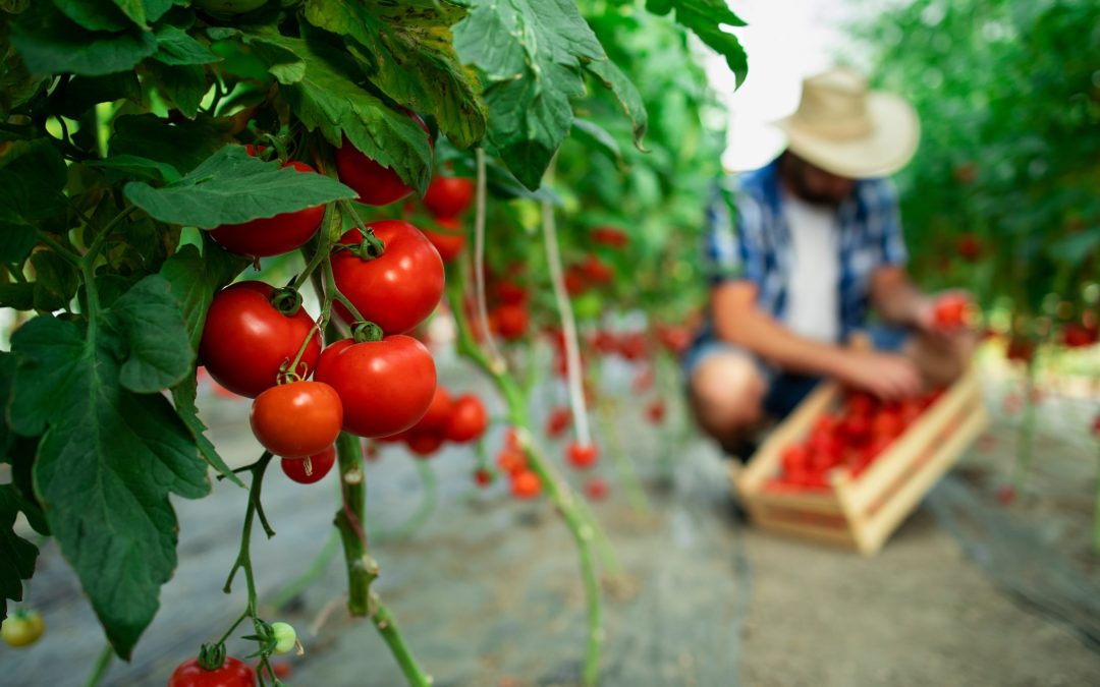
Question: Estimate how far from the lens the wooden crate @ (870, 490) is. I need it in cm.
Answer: 150.6 centimeters

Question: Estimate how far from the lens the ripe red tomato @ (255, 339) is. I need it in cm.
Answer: 54.0 centimeters

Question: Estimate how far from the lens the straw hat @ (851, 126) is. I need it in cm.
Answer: 188.0 centimeters

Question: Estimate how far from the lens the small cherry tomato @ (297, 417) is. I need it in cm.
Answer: 52.7 centimeters

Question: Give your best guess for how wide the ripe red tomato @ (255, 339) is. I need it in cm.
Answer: 7.4 centimeters

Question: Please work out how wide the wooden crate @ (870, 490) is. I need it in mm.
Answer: 311 millimeters

